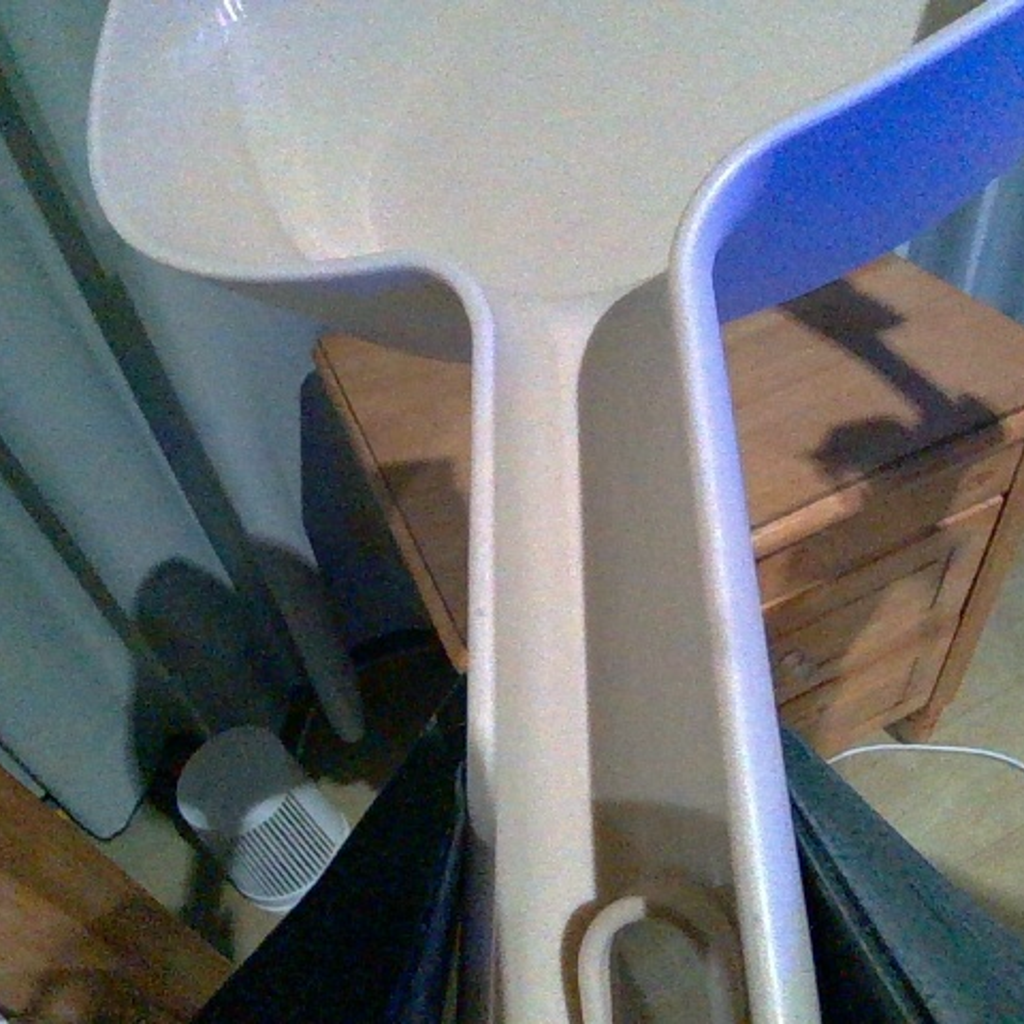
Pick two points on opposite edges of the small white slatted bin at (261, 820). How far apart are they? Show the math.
Actual span ≈ 10.7 cm
Edges: (213, 854), (304, 777)
Apparent span = √((304 - 213)² + (854 - 777)²) = 119 px
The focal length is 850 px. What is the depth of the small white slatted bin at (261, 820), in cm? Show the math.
Depth = focal length × actual span / apparent span = 850 × 10.7 / 119 = 76.4 cm
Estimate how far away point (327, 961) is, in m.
0.062
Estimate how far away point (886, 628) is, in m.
0.675
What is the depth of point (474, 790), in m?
0.080
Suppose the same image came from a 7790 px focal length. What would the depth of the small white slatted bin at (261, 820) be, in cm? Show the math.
Depth = focal length × actual span / apparent span = 7790 × 10.7 / 119 = 700.4 cm
